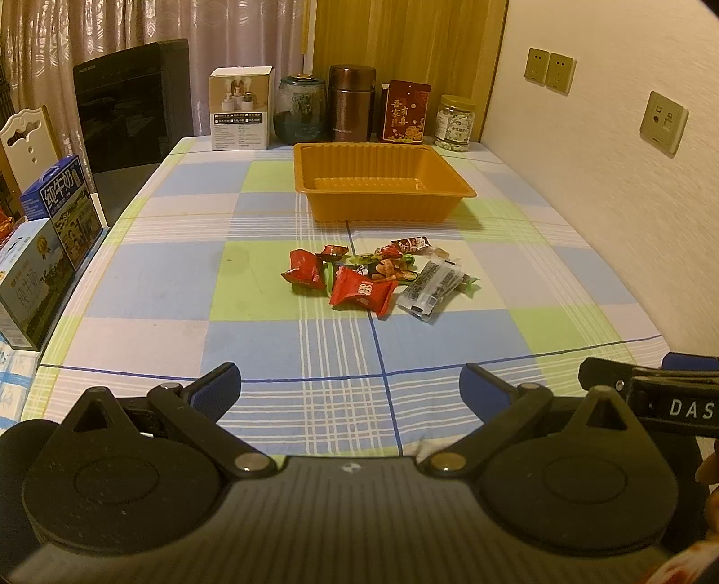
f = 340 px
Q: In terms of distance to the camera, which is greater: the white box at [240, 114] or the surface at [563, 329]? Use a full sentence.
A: Between the surface at [563, 329] and the white box at [240, 114], the one that lies farther from the camera is the white box at [240, 114].
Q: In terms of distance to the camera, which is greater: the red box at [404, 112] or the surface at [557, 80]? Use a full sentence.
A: Between the surface at [557, 80] and the red box at [404, 112], the one that lies farther from the camera is the red box at [404, 112].
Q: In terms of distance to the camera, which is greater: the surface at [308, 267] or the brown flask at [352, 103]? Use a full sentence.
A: Between the brown flask at [352, 103] and the surface at [308, 267], the one that lies farther from the camera is the brown flask at [352, 103].
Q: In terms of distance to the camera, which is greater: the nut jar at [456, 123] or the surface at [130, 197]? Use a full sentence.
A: Between the surface at [130, 197] and the nut jar at [456, 123], the one that lies farther from the camera is the surface at [130, 197].
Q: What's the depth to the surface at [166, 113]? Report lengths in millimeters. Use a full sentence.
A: The distance between the lens and the surface at [166, 113] is 756mm.
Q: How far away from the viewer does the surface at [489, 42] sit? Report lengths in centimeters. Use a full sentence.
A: The estimated depth of the surface at [489, 42] from the camera is 68.2cm.
